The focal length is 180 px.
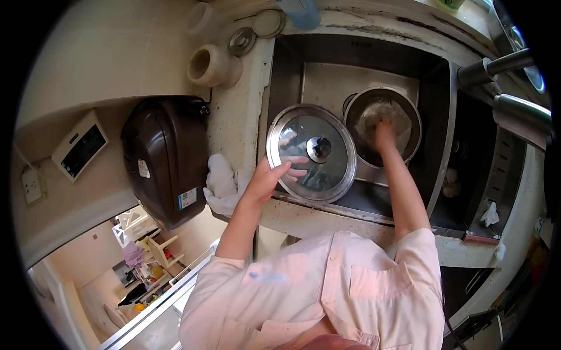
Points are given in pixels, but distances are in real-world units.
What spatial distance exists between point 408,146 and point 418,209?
24.9cm

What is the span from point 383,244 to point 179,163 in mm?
520

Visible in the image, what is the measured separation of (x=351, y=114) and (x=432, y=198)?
0.32m

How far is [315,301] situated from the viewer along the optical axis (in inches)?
7.92

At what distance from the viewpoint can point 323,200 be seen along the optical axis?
37.6 centimetres

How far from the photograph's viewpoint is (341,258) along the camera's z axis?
27.3 centimetres

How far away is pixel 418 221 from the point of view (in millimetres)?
255

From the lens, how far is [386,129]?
39.7 cm

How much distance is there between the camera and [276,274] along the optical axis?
25.3 cm

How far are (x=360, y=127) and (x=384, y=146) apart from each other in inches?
5.24

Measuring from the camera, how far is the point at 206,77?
1.018ft

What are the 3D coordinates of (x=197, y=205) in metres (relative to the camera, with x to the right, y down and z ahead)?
(-0.243, 0.075, 0.460)

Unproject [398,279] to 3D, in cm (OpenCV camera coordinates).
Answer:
(17.1, 15.1, 19.6)

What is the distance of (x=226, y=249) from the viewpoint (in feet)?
1.16

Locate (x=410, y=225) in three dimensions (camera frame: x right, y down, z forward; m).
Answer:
(0.232, 0.087, 0.261)

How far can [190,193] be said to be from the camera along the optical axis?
40.9 cm

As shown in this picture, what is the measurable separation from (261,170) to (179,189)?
0.678ft
